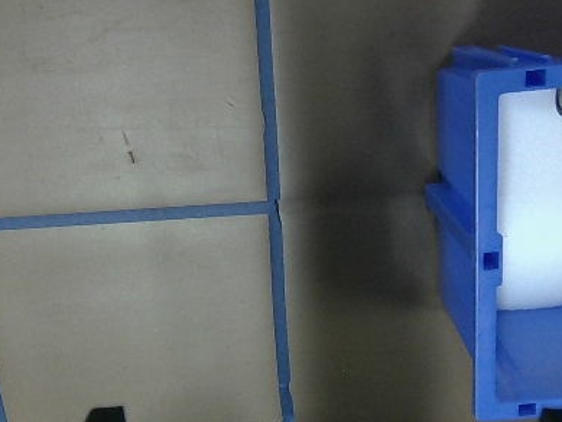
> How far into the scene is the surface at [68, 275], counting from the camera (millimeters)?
That's 509 millimeters.
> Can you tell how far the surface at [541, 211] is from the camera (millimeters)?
Roughly 482 millimeters from the viewpoint.
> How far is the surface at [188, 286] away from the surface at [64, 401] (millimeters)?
About 147 millimeters apart.
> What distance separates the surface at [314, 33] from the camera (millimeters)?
Around 456 millimeters.
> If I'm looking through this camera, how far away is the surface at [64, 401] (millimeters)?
Around 543 millimeters.
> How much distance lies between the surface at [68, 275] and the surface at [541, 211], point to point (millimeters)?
Looks like 353 millimeters.
